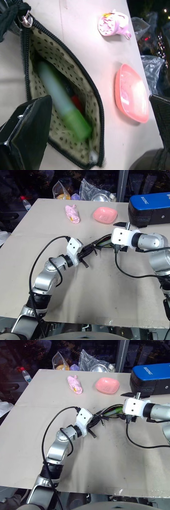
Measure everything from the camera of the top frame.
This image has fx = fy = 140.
### Find the depth of the red marker at [76, 101]. Measure in centimetres. Tell me briefly.
About 19.2 centimetres.

### How far away does the highlighter at [63, 103] sit from the point where this was shot? Measure in centimetres. Tell me briefly.
Depth: 17.7 centimetres.

### Report the depth value at the surface at [119, 151]. Measure in centimetres. Tell me briefly.
About 30.0 centimetres from the camera.

### How far off is the surface at [161, 119] from whoever took this picture? Measure in centimetres. Answer in a sentence.
It's roughly 8.4 centimetres from the lens.

### From the camera's point of view, how much farther is the surface at [136, 50] than the surface at [68, 145]? Measure in centimetres. Tell me briefly.
About 36.3 centimetres.

### In this photo, does the surface at [121, 29] lie less than 65 centimetres from the point the shot was taken from? True or false?
true

### From the camera's point of view, is the surface at [6, 91] or the surface at [101, 13] farther away? Answer in a sentence.
The surface at [101, 13] lies farther out.

### dist the red marker at [76, 101] to the highlighter at [63, 103]? Measure in centimetres. Tell me briefly.
Approximately 2.2 centimetres.

